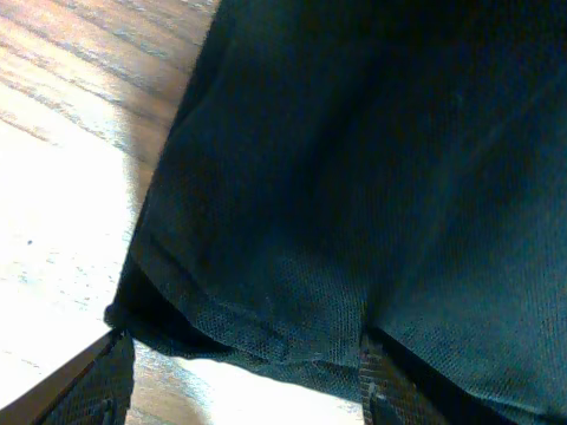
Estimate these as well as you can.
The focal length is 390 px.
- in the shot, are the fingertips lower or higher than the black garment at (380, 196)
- The fingertips are lower in the shot.
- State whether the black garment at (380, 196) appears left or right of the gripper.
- The answer is right.
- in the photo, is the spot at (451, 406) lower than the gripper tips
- Yes.
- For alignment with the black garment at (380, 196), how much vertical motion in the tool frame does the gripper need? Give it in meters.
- Go 0.036 metres up.
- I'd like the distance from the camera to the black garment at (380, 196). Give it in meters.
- Close to 0.091 metres.
